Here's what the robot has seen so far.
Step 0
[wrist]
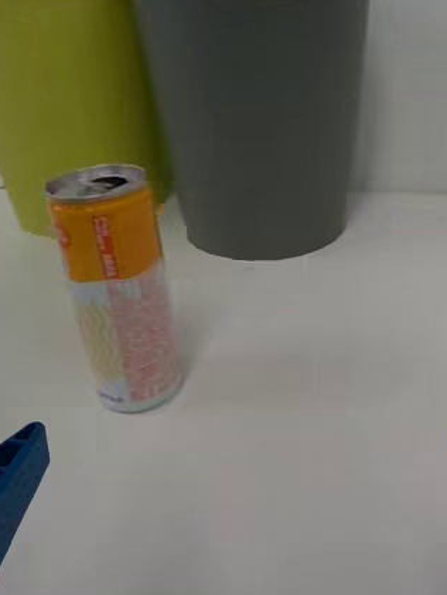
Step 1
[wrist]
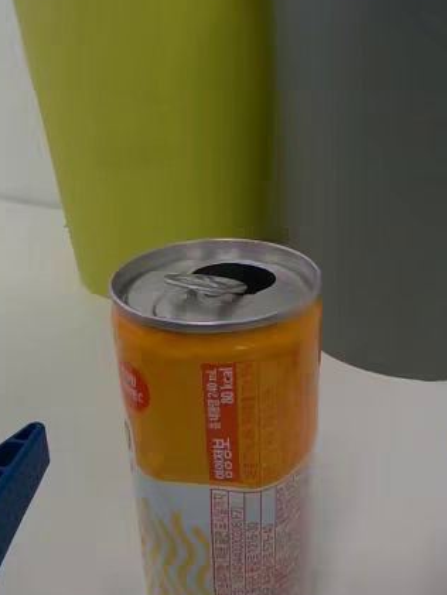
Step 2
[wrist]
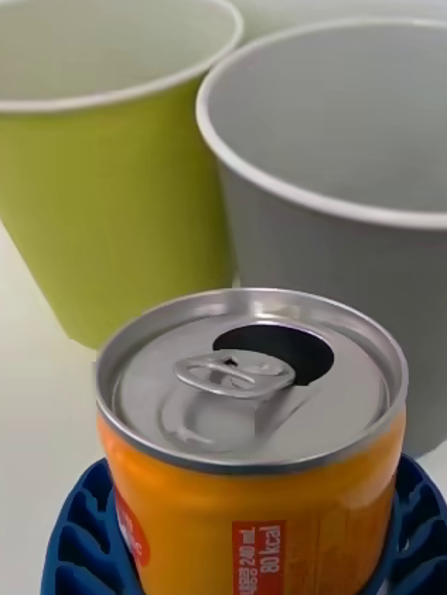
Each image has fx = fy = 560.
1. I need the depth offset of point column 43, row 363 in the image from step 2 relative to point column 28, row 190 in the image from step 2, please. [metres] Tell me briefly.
Roughly 0.130m farther from the camera.
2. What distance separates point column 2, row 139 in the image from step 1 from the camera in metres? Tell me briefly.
0.670m, roughly.
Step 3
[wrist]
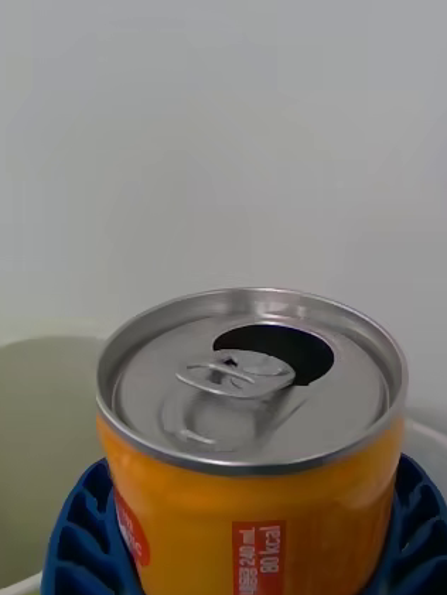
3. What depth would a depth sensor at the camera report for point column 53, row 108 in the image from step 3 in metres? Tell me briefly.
Looks like 0.342m.
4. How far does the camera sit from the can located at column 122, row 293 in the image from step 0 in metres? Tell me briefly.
Estimated at 0.282m.
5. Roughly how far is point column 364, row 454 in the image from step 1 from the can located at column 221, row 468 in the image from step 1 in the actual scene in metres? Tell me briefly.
roughly 0.157m
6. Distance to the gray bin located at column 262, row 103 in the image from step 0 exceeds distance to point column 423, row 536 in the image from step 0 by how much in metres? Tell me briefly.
Approximately 0.168m.
